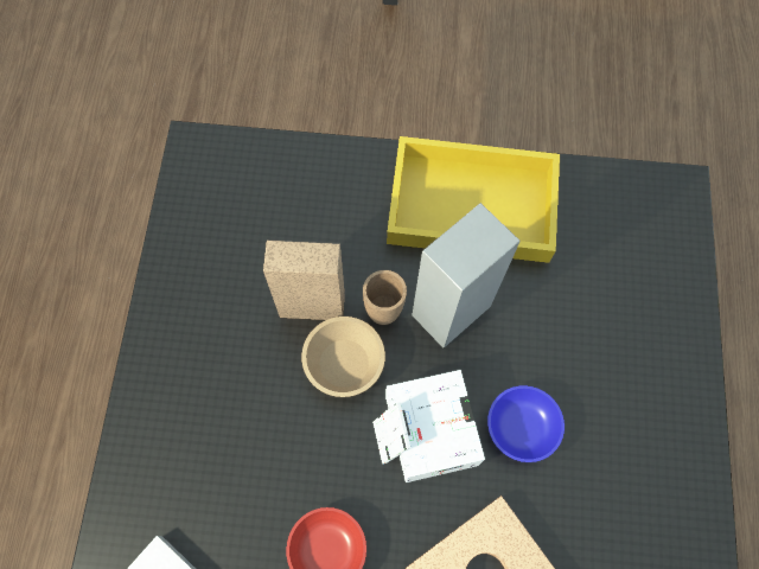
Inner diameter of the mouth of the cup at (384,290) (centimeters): 4 centimeters
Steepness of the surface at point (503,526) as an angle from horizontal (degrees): 0 deg
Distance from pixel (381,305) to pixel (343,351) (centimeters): 7 centimeters
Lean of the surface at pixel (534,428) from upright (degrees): 90 deg
